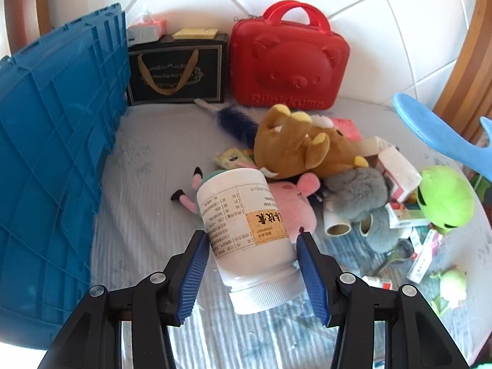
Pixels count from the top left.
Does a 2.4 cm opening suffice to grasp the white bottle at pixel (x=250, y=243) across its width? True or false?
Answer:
False.
